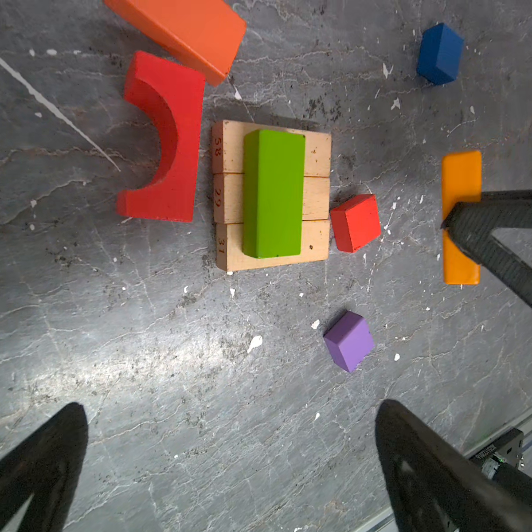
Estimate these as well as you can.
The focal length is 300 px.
Measured against the purple cube at (350, 340) and the arch, the gripper tips sit closer to the arch.
Measured against the tan bars and the blue cube at (440, 54), the gripper tips sit closer to the tan bars.
Measured against the green block at (272, 193) and the red-orange block at (185, 32), the gripper tips sit closer to the green block.
